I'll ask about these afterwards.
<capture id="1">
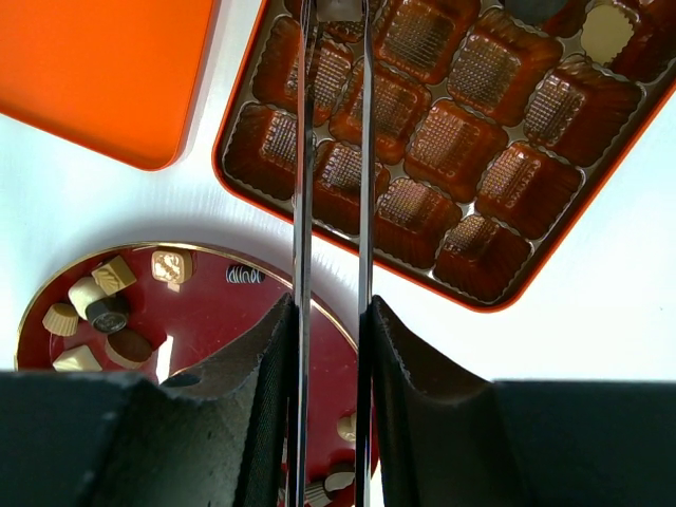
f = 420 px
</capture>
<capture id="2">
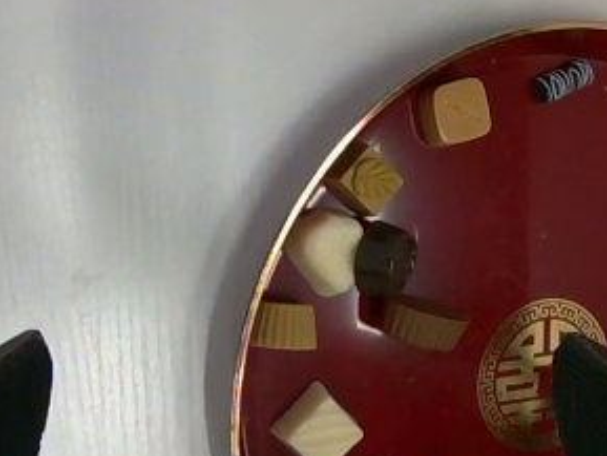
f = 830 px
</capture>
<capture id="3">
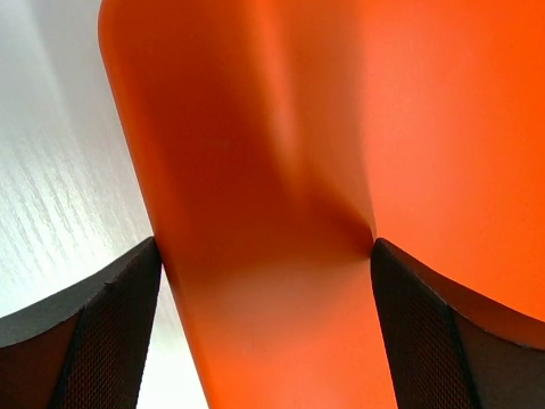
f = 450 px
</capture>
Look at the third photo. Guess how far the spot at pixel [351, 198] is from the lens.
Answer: 0.139 m
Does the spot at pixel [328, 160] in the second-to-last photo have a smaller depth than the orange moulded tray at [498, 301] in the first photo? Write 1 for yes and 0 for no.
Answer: 0
